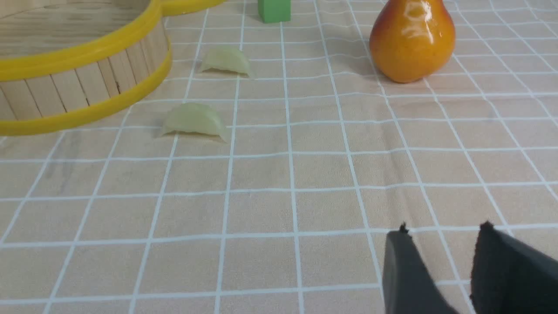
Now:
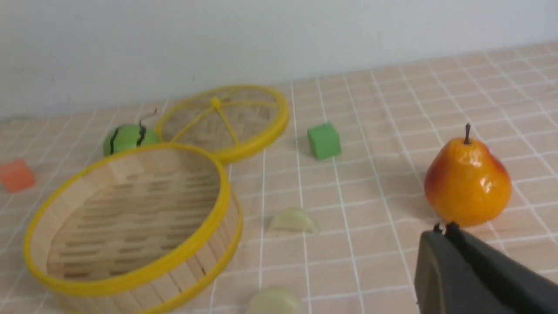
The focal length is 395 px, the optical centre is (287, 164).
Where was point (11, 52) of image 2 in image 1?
out of view
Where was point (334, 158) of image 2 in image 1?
[281, 24]
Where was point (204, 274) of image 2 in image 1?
[118, 92]
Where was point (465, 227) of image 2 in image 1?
[402, 84]
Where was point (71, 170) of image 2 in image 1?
out of view
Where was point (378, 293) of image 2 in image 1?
[307, 125]
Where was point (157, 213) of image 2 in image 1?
[73, 37]
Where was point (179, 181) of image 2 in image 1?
[104, 15]
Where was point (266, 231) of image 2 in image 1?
[196, 72]
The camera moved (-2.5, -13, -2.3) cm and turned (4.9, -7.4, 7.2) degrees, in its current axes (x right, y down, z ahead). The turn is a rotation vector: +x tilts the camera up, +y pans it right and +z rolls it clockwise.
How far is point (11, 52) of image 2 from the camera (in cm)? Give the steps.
Match in image 1: out of view, so can't triangulate
Estimated depth ~ 73.2 cm
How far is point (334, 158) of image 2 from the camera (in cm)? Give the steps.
Match in image 1: (281, 24)
Lens distortion: small
Corrected for the turn = (281, 24) rotated by (-4.9, 7.4, -7.2) degrees = (317, 59)
Shift in y = 59 - 158 = -99 px
Pixels from centre = 59 - 164 = -105 px
Depth = (focal length * move down - pixels from centre * move ahead) / shift = (395 * (-13) - (-105) * (-2.3)) / (-99) = (-5135 - 241.5) / (-99) = -5376.5 / (-99) = 54.3 cm
